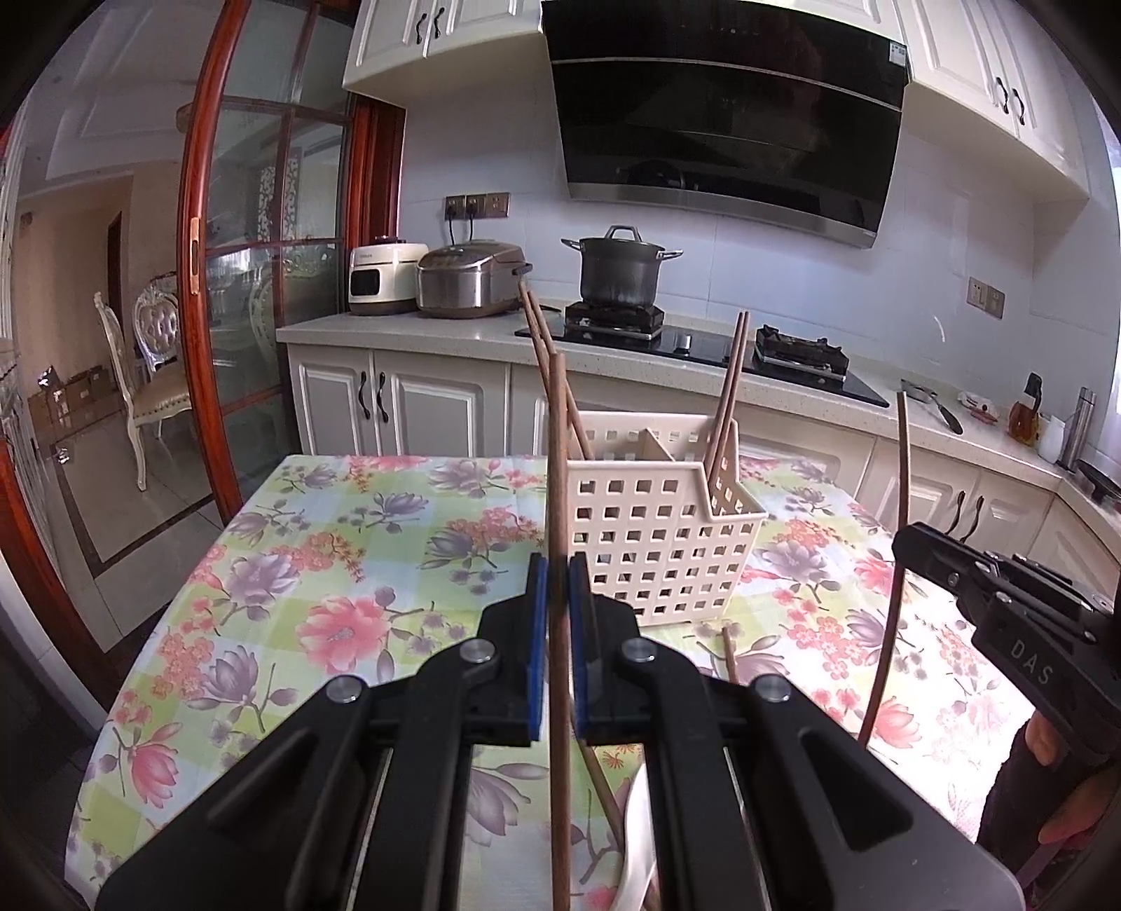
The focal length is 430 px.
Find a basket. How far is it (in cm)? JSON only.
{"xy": [663, 549], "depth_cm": 27.6}
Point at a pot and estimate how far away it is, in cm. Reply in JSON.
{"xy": [616, 267], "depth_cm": 91.1}
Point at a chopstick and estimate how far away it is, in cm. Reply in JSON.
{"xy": [558, 764], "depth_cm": 9.7}
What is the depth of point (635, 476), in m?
0.247
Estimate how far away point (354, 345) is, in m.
0.972
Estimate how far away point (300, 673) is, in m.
0.241
